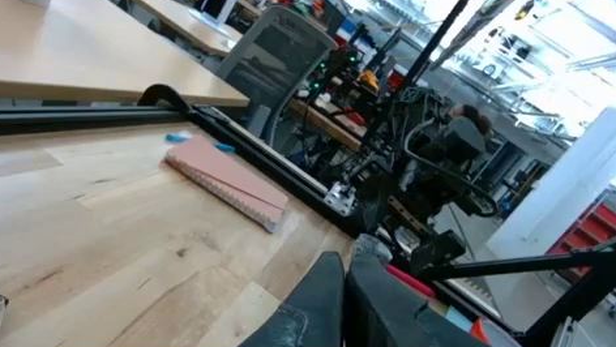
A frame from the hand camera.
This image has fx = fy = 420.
Judge whether the spot at pixel x=159, y=265 lies more than 680 mm away from the camera.
No
Checking: how far is the spot at pixel x=262, y=299 from my camera right now in mm? Number only.
423
From where this photo was taken, how far away is the spot at pixel x=180, y=153 in mm? Number only.
594
The spot at pixel x=291, y=241 to the spot at pixel x=539, y=72, how far in mm? Number only.
5079
Any idea how far the spot at pixel x=614, y=258 is from the spot at pixel x=388, y=236 in mm? Number only.
357
Checking: how far is the spot at pixel x=159, y=265 from the spot at pixel x=180, y=153 in mm? Number only.
248
What depth would a depth sensor at the camera report for the spot at pixel x=614, y=258 in mm? Number only.
660
